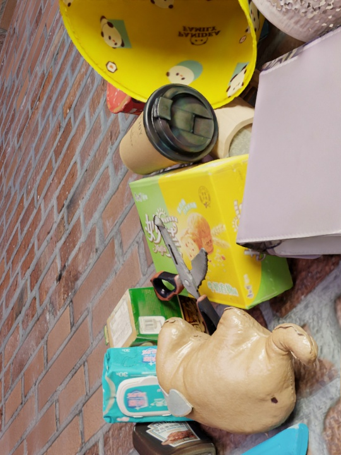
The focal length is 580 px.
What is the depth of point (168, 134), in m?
0.650
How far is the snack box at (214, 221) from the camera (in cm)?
69.7
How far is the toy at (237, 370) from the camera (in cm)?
61.4
